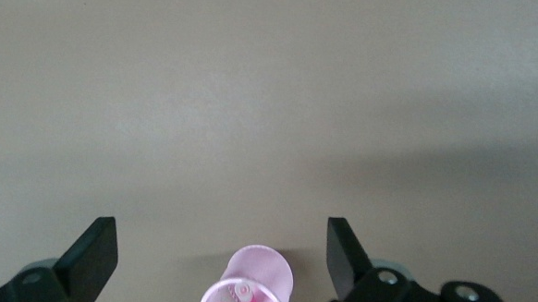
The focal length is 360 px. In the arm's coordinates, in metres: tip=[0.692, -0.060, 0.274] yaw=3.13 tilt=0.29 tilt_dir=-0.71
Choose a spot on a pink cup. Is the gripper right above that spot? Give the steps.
Pink cup: at (257, 284)
Where the gripper would land: (289, 175)
Offset right in the image ≈ -0.023 m
Offset up in the image ≈ -0.095 m
Image right, in the arm's axes = (cos(yaw), sin(yaw)) = (cos(3.13), sin(3.13)) = (-1.000, 0.012)
Image up, in the arm's axes = (-sin(yaw), cos(yaw)) = (-0.012, -1.000)
Move = offset right × image right + offset up × image up = -0.023 × (-1.000, 0.012) + (-0.095) × (-0.012, -1.000) = (0.024, 0.095) m
New position = tip + move = (0.692, -0.060) + (0.024, 0.095) = (0.716, 0.035) m
Distance to move = √(0.024² + 0.095²) = 0.098 m
Lined up (within 0.02 m)? 0.098 ≥ 0.02, so no
